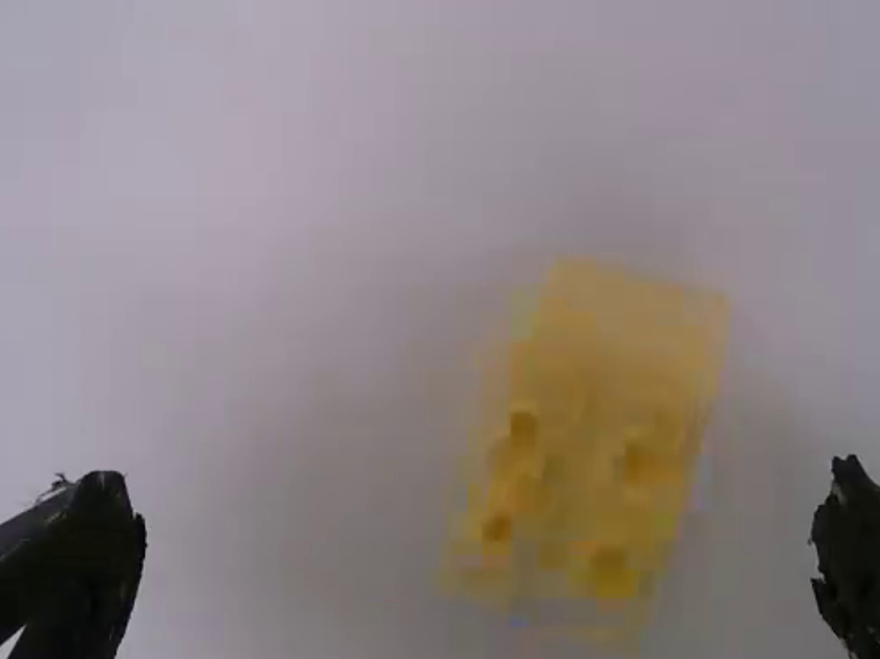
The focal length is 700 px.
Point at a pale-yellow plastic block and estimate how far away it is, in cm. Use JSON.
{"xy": [603, 389], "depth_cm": 12.9}
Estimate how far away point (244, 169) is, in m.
0.14
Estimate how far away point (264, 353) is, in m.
0.14
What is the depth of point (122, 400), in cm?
14.7
